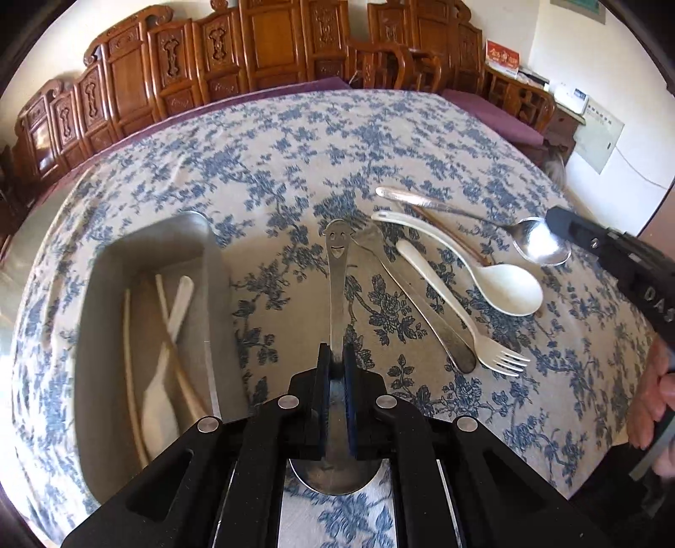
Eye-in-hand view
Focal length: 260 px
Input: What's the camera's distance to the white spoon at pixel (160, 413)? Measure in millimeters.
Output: 129 millimeters.
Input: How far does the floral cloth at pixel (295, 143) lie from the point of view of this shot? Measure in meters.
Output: 0.333 meters.
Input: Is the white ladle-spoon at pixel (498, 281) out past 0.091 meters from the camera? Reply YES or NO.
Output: YES.
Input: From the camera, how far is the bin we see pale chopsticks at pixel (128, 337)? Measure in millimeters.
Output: 169 millimeters.
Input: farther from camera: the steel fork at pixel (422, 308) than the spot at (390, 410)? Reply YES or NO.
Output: YES.
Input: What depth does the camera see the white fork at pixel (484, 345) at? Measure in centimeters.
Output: 17.4 centimeters.
